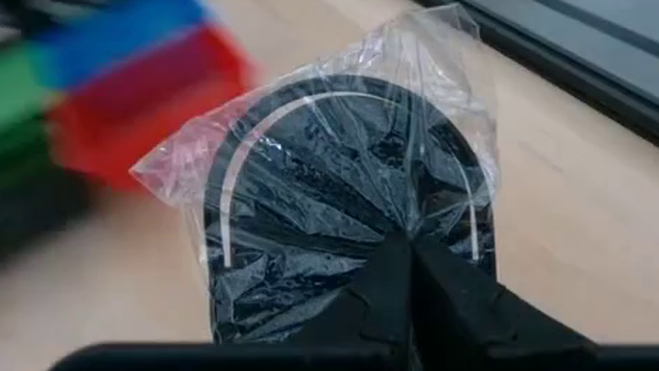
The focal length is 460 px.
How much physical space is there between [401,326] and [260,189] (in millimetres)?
60

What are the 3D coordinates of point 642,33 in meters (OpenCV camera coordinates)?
(1.096, -0.534, 1.499)

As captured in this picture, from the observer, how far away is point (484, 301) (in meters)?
0.069

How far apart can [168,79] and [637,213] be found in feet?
1.272

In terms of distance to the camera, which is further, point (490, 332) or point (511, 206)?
point (511, 206)

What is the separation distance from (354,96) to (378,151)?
1.6 centimetres

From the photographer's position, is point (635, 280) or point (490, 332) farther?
point (635, 280)

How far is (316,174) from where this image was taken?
0.112 m

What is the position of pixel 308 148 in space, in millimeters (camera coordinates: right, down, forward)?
(-5, -9, 113)

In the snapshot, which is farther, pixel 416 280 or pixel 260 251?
pixel 260 251

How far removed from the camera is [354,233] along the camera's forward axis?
0.108 m

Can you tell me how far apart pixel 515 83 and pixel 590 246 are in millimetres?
155

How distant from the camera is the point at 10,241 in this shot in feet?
1.143

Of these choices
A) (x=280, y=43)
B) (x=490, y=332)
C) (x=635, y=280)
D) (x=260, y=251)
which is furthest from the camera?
(x=280, y=43)

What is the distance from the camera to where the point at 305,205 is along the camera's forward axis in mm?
111

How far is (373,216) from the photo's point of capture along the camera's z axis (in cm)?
10.8

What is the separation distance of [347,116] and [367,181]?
17mm

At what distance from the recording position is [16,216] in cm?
33.4

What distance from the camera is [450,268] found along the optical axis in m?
0.082

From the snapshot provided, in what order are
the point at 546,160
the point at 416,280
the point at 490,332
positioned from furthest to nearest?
the point at 546,160, the point at 416,280, the point at 490,332

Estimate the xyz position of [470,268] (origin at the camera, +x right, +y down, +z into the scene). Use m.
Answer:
(0.026, 0.015, 0.082)

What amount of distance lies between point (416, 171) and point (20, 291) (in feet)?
1.161

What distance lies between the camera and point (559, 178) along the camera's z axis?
29.5 cm
